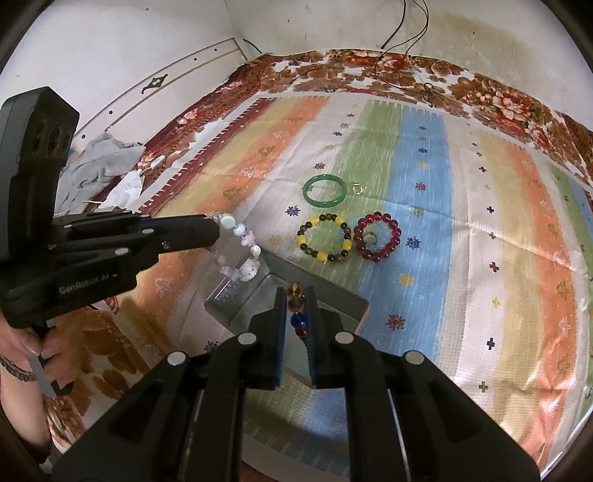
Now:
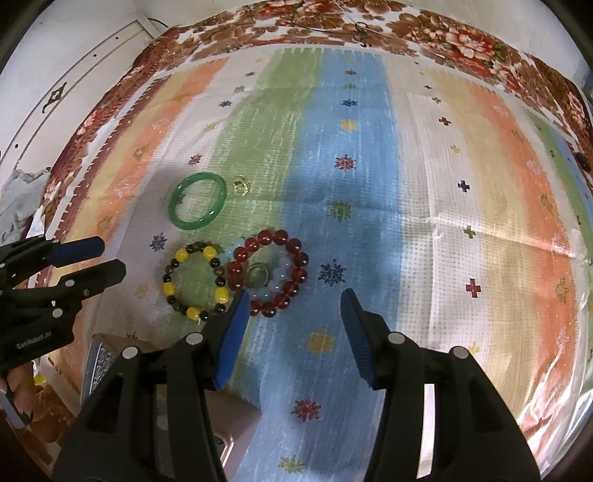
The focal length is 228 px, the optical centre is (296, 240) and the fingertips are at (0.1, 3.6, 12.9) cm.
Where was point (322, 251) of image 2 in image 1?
[407, 231]
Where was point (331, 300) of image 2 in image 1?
[412, 257]
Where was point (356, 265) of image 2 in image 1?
[426, 241]
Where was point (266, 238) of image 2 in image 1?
[378, 216]
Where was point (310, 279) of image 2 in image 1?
[401, 244]
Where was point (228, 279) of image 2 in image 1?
[353, 235]
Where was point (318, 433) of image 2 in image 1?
[402, 341]
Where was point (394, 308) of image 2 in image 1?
[447, 267]
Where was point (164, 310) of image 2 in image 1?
[294, 253]
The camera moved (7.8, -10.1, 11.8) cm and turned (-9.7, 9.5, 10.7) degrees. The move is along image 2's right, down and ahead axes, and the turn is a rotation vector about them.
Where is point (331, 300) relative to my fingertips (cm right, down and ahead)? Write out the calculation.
In image 1: (412, 257)
Lens distortion: small
Corrected for the turn = (412, 257) rotated by (9.7, -9.5, -10.7) degrees = (366, 201)
Shift in y = 201 - 300 = -99 px
Pixels from centre = 201 - 240 = -39 px
Depth = (focal length × move down - pixels from centre × move ahead) / shift = (228 × (-10.1) - (-39) × 11.8) / (-99) = (-2302.8 - (-460.2)) / (-99) = -1842.6 / (-99) = 18.6 cm
Right of the camera ≈ 3.0 cm
Down from the camera ≈ 5.1 cm
Offset = (right, down, depth) - fingertips = (3.0, 5.1, 18.6) - (0.1, 3.6, 12.9) = (2.9, 1.5, 5.7) cm
Would closing now pinch that exact spot? no
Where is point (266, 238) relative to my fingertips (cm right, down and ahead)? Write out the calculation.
In image 1: (378, 216)
Lens distortion: small
Corrected for the turn = (378, 216) rotated by (9.7, -9.5, -10.7) degrees = (330, 166)
Shift in y = 166 - 238 = -72 px
Pixels from centre = 166 - 240 = -74 px
Depth = (focal length × move down - pixels from centre × move ahead) / shift = (228 × (-10.1) - (-74) × 11.8) / (-72) = (-2302.8 - (-873.2)) / (-72) = -1429.6 / (-72) = 19.9 cm
Right of the camera = (x - centre x) × depth / focal length = (266 - 296) × 19.9 / 228 = -2.6 cm
Down from the camera = (y - centre y) × depth / focal length = (238 - 240) × 19.9 / 228 = -0.2 cm
Offset = (right, down, depth) - fingertips = (-2.6, -0.2, 19.9) - (0.1, 3.6, 12.9) = (-2.7, -3.8, 7.0) cm
Would closing now pinch that exact spot? no
